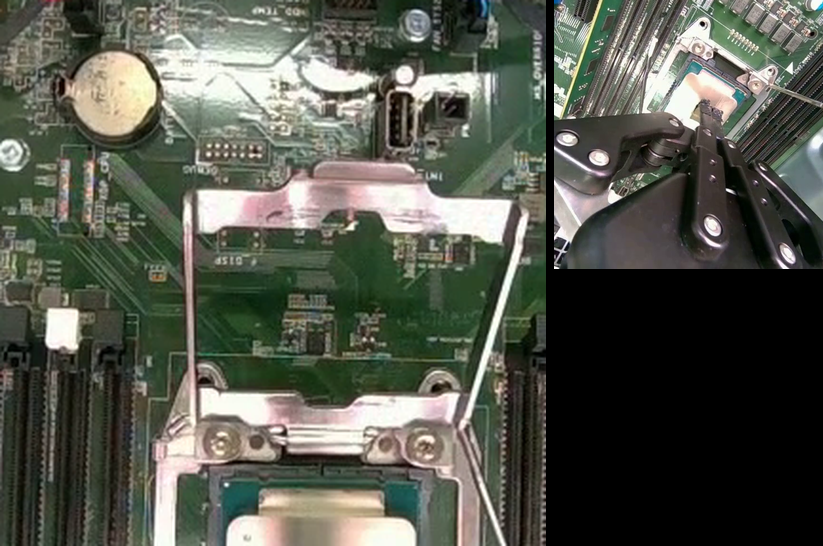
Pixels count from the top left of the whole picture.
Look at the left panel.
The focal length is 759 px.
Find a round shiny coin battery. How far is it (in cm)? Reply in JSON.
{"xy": [109, 98], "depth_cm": 17.3}
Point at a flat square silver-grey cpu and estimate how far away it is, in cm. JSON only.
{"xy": [322, 526], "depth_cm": 16.7}
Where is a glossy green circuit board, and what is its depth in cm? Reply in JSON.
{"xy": [295, 67], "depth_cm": 18.1}
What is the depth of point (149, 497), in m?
0.173
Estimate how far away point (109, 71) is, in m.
0.173
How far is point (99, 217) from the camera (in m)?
0.177
